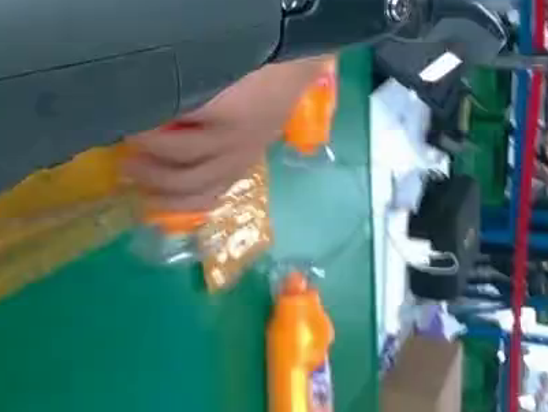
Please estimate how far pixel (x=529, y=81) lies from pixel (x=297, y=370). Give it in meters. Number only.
1.889
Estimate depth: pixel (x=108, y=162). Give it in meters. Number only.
0.446
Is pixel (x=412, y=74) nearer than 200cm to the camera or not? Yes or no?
yes
